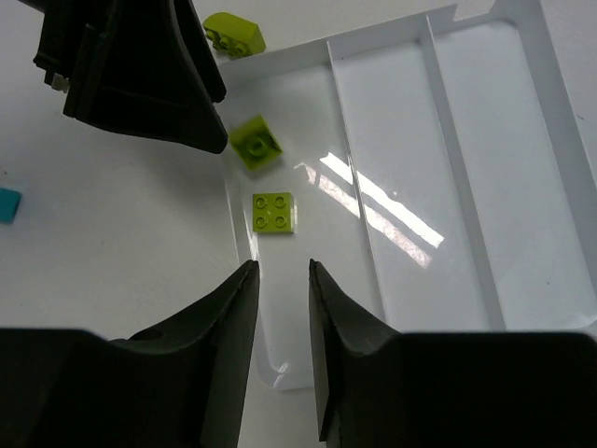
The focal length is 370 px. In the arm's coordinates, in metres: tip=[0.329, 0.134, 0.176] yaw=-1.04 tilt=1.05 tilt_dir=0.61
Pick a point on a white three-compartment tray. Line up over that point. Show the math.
White three-compartment tray: at (425, 125)
Going straight down, the gripper lands at: (318, 278)
Gap right in the image ≈ 0.091 m
Gap up in the image ≈ 0.127 m
Image right, in the arm's axes = (cos(yaw), sin(yaw)) = (cos(-1.04), sin(-1.04)) = (0.506, -0.862)
Image up, in the arm's axes = (-sin(yaw), cos(yaw)) = (0.862, 0.506)
Move = gap right × image right + gap up × image up = 0.091 × (0.506, -0.862) + 0.127 × (0.862, 0.506) = (0.156, -0.014) m
New position = tip + move = (0.329, 0.134) + (0.156, -0.014) = (0.485, 0.120) m
Distance to move = √(0.156² + (-0.014)²) = 0.157 m
Lined up before the move (within 0.02 m)? 0.157 ≥ 0.02, so no
